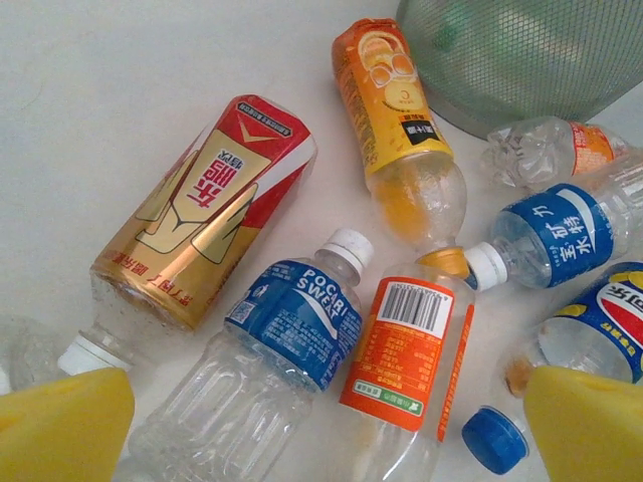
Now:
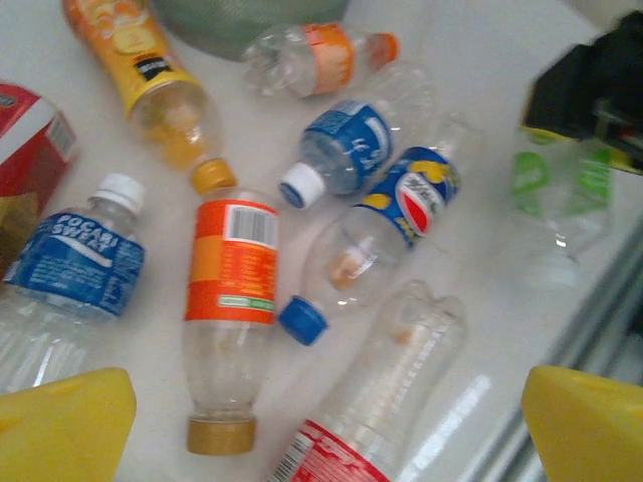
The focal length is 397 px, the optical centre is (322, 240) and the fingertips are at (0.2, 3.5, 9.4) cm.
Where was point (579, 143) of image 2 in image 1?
out of view
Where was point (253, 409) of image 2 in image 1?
out of view
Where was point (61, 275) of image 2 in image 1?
[297, 339]
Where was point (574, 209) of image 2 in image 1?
out of view
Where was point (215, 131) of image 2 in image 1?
[459, 213]
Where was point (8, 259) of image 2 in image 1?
[222, 288]
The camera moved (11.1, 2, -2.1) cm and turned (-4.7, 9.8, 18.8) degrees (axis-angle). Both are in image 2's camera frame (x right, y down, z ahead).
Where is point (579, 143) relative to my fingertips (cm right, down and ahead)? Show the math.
Match in image 1: out of view, so can't triangulate
Depth ≈ 26.0 cm
Right of the camera ≈ 17.1 cm
Down from the camera ≈ -6.5 cm
Offset = (right, down, depth) − fingertips = (17.1, -6.5, 26.0) − (0.2, 3.5, 9.4) = (16.9, -10.0, 16.6) cm
If I closed now, would that point be between the fingertips? no
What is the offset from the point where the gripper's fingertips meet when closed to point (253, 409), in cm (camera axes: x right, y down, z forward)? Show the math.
Match in image 1: out of view, so can't triangulate
Depth ≈ 26.2 cm
Right of the camera = (x − centre x) × depth / focal length = (253 − 322) × 26.2 / 397 = -4.6 cm
Down from the camera = (y − centre y) × depth / focal length = (409 − 240) × 26.2 / 397 = 11.2 cm
Offset = (right, down, depth) − fingertips = (-4.6, 11.2, 26.2) − (0.2, 3.5, 9.4) = (-4.8, 7.7, 16.8) cm
If I closed now, would that point be between the fingertips? no
